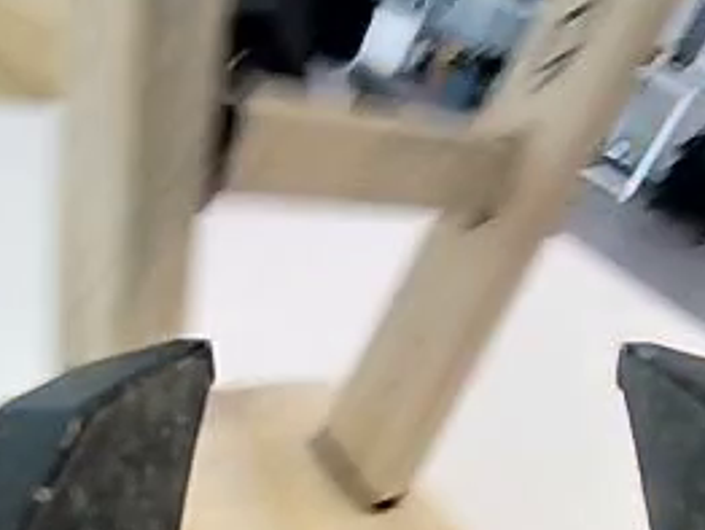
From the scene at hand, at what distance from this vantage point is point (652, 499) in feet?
0.287

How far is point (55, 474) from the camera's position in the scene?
6.4 cm

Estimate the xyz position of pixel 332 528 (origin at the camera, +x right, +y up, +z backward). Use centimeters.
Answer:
(-0.6, -8.1, -24.7)

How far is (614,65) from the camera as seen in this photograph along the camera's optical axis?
212 mm

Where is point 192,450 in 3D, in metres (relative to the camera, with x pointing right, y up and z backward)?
(-0.019, -0.023, -0.099)

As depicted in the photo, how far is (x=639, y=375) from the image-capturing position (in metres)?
0.092

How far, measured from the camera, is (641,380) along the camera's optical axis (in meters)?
0.090

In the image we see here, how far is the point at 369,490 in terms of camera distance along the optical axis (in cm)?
26.2

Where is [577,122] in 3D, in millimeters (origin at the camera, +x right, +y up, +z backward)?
(61, 39, -219)

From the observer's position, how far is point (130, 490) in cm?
7.9

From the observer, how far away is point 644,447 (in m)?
0.089

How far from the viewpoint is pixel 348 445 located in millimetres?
268
